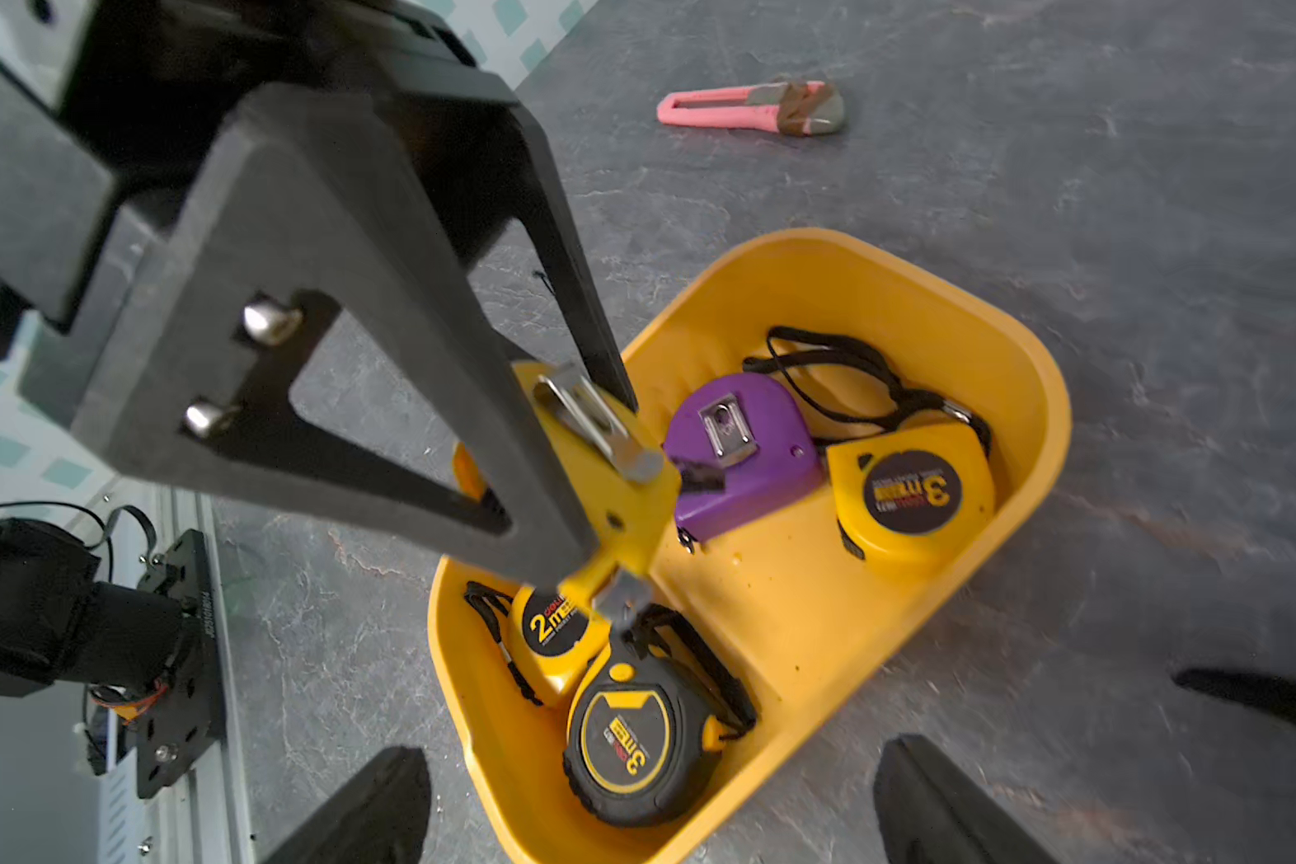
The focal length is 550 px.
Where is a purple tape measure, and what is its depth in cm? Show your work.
Location: (737, 428)
Endpoints: (698, 390), (759, 516)
Span in the image = sqrt((759 - 698)^2 + (516 - 390)^2) = 140 px
True span: about 6.8 cm
Depth = focal length * true span / span in the image = 550 * 6.8 / 140 = 26.7 cm
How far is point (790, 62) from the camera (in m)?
0.42
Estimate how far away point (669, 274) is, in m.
0.38
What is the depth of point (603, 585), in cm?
12.0
